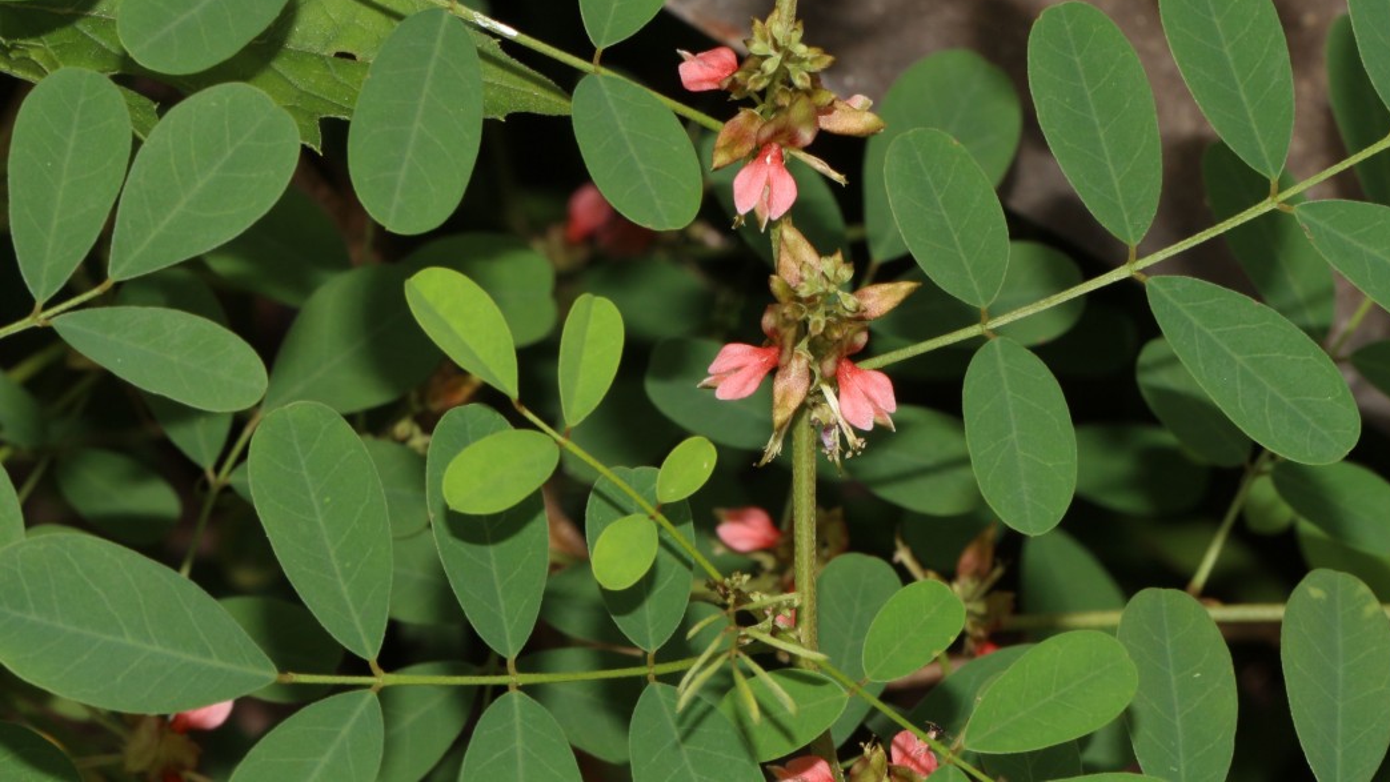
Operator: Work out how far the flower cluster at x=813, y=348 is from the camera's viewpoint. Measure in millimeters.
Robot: 188 mm
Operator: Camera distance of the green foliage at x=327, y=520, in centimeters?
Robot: 18.3 cm
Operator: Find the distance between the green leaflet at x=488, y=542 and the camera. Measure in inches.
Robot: 7.4 in
